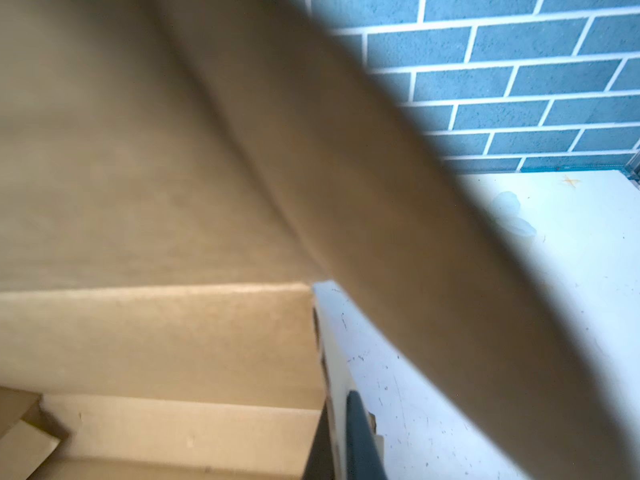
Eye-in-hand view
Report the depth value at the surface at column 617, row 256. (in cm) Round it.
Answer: 29 cm
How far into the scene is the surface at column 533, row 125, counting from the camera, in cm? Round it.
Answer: 38 cm
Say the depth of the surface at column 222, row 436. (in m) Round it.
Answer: 0.22 m
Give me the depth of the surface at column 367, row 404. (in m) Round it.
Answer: 0.23 m
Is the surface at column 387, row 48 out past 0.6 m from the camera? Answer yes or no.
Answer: No
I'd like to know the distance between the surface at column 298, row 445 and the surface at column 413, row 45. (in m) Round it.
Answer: 0.42 m
